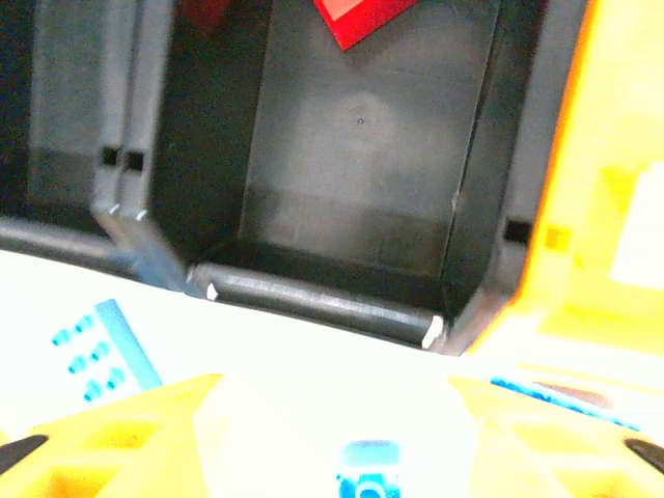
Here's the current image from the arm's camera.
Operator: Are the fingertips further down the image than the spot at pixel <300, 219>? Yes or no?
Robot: yes
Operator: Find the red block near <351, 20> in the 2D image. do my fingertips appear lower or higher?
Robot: lower
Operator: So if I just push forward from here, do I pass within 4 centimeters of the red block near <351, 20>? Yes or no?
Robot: no
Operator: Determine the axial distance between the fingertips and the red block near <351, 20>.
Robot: 10.6 centimeters
